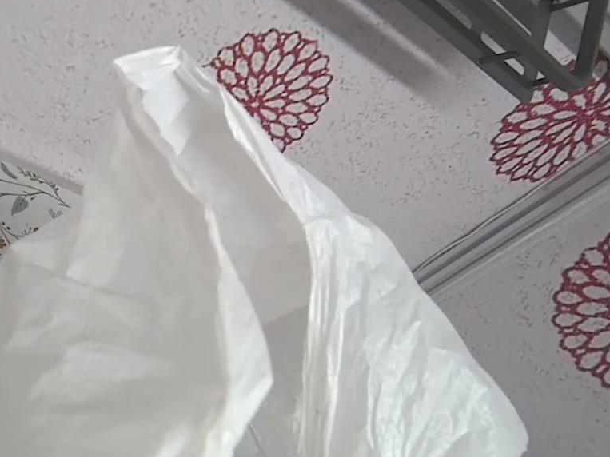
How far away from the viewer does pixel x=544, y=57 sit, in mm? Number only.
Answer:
567
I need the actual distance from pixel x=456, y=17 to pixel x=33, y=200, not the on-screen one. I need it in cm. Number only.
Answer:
41.4
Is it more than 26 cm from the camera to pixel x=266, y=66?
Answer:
Yep
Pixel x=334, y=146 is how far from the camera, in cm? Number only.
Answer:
75.4
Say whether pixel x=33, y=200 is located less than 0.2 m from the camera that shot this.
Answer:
Nope
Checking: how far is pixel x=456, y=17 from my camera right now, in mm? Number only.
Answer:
568
